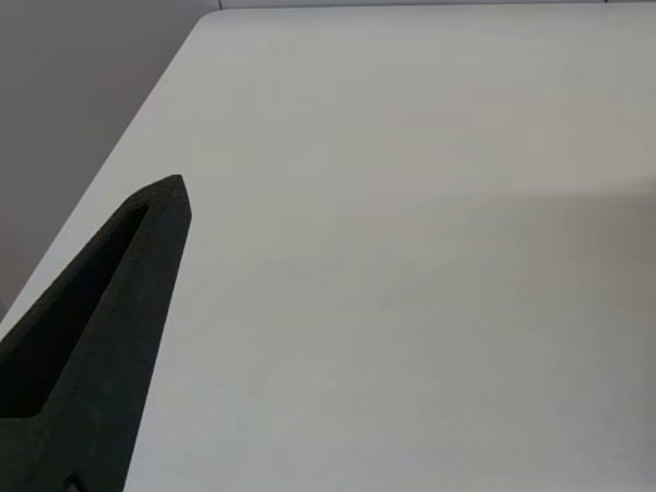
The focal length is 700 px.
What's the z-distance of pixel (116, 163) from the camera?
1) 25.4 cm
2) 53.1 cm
2
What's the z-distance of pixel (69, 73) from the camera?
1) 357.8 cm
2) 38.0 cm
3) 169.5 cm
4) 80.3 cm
4
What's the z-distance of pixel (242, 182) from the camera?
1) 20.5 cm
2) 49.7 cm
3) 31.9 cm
2
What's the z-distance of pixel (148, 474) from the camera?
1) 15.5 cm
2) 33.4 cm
2
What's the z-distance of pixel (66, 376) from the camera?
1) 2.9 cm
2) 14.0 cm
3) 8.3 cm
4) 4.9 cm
3
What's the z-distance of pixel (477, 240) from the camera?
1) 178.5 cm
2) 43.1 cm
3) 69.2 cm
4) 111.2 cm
2
